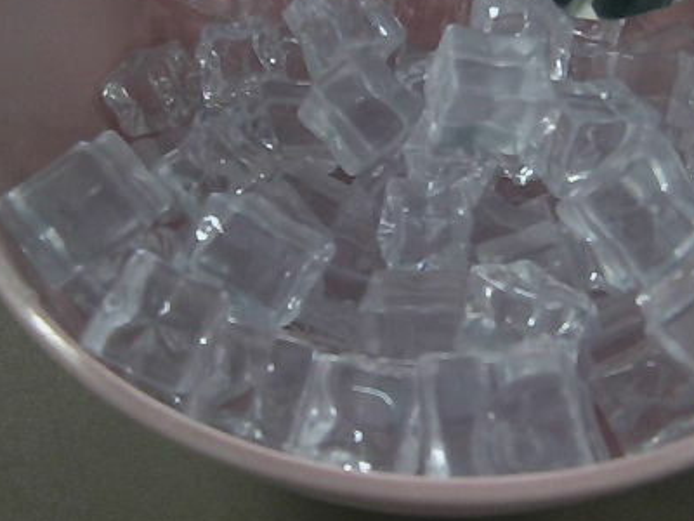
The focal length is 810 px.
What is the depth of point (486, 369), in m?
0.14
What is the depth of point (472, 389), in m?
0.14
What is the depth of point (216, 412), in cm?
13.7
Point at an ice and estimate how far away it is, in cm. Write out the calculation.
Location: (151, 92)
Opposite edges: (104, 101), (197, 78)
Size in pixels = √((197 − 104)² + (101 − 78)²) = 96 px
Actual size ≈ 2.4 cm
Distance = focal length × actual size ÷ size in pixels = 810 × 2.4 ÷ 96 = 20.2 cm
